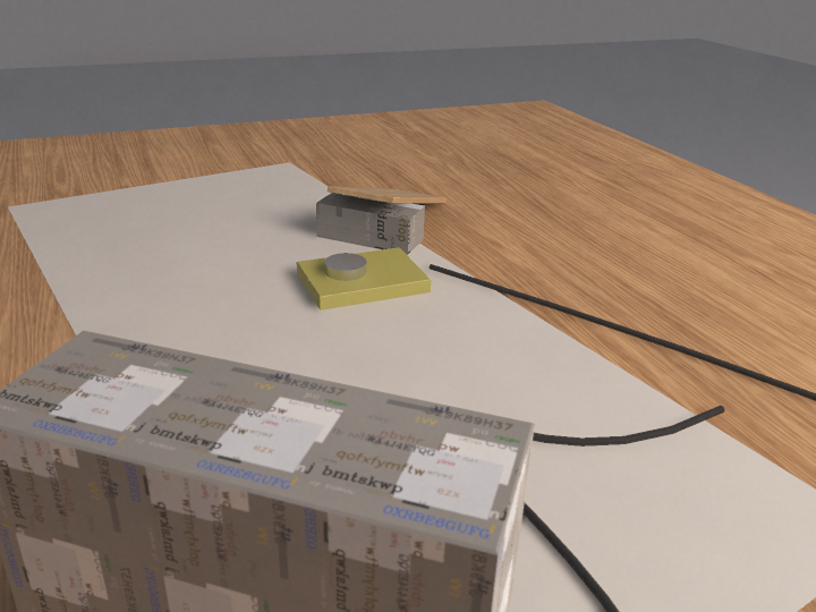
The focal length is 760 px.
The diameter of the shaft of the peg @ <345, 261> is 3.1 cm.
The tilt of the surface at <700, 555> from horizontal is 0°.
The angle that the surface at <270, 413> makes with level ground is 0°.
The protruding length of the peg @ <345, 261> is 0.8 cm.
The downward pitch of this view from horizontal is 28°.
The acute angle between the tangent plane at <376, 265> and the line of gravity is 90°.
